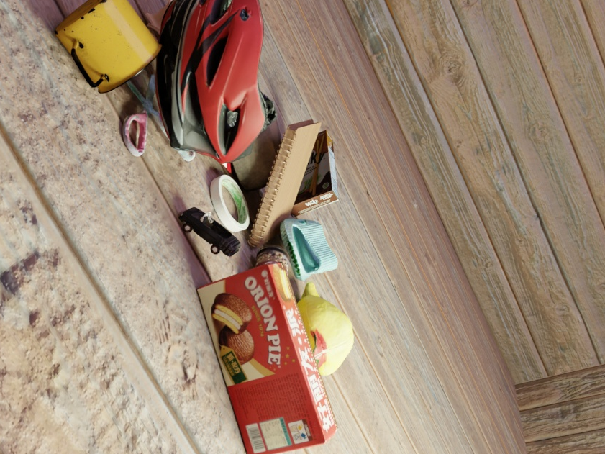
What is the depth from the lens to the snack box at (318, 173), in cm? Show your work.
Edges: (325, 129), (296, 216)
Real span across the line of sight: about 19.0 cm
Span in the image = sqrt((325 - 296)^2 + (216 - 129)^2) = 92 px
Focal length: about 660 px
Distance from the camera = focal length * real span / span in the image = 660 * 19.0 / 92 = 136.3 cm
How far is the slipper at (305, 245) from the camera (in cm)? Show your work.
Edges: (286, 218), (308, 278)
Real span across the line of sight: about 11.7 cm
Span in the image = sqrt((308 - 286)^2 + (278 - 218)^2) = 64 px
Distance from the camera = focal length * real span / span in the image = 660 * 11.7 / 64 = 120.7 cm
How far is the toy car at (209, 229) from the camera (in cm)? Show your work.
Edges: (183, 211), (236, 253)
Real span across the line of sight: about 9.5 cm
Span in the image = sqrt((236 - 183)^2 + (253 - 211)^2) = 68 px
Distance from the camera = focal length * real span / span in the image = 660 * 9.5 / 68 = 92.2 cm
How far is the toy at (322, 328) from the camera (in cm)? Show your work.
Edges: (309, 282), (337, 370)
Real span across the line of sight: about 15.5 cm
Span in the image = sqrt((337 - 309)^2 + (370 - 282)^2) = 92 px
Distance from the camera = focal length * real span / span in the image = 660 * 15.5 / 92 = 111.2 cm
